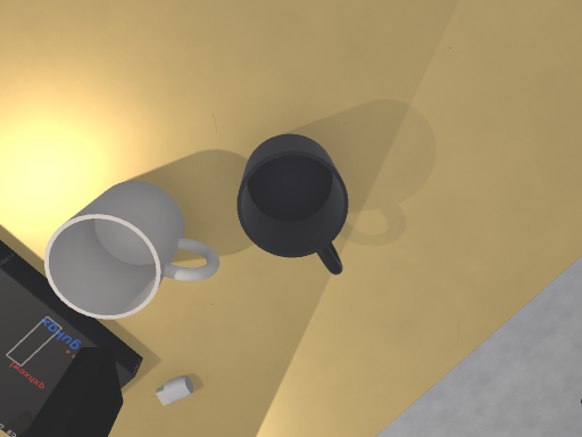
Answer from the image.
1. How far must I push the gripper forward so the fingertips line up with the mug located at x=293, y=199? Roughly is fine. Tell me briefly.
Around 29 centimeters to go.
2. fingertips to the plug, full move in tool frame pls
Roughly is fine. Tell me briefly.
Estimate: 13 centimeters left, 25 centimeters down and 26 centimeters forward.
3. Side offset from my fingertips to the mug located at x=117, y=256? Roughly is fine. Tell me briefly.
Something like 17 centimeters left.
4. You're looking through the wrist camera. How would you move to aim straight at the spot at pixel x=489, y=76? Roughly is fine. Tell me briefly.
The offset is 14 centimeters right and 3 centimeters up.
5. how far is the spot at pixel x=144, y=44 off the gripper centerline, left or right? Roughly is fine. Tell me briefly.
Roughly 13 centimeters left.
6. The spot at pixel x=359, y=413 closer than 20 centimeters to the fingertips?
Nope
